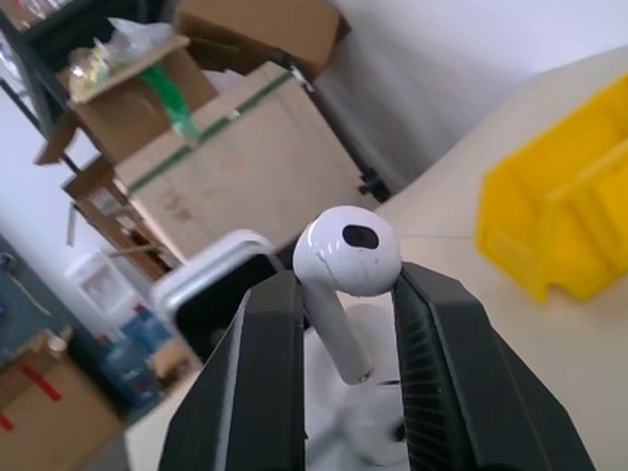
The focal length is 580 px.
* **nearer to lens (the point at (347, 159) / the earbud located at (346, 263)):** earbud located at (346, 263)
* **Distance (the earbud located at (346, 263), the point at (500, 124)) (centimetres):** 80.0
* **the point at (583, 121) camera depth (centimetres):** 47.0
